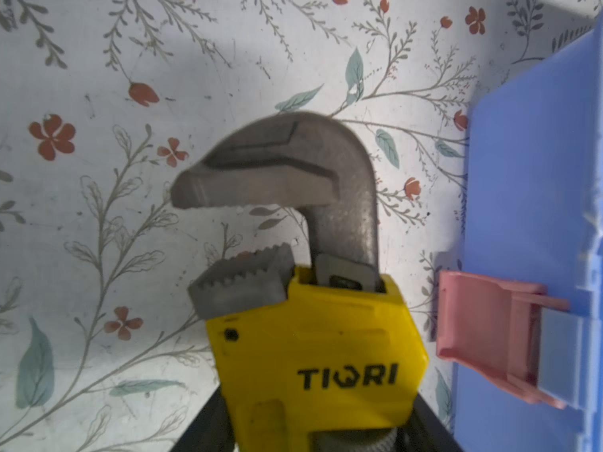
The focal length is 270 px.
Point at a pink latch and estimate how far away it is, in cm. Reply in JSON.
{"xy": [489, 310], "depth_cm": 13.9}
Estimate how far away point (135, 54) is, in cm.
11.9
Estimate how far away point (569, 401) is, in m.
0.10
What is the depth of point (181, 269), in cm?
12.7
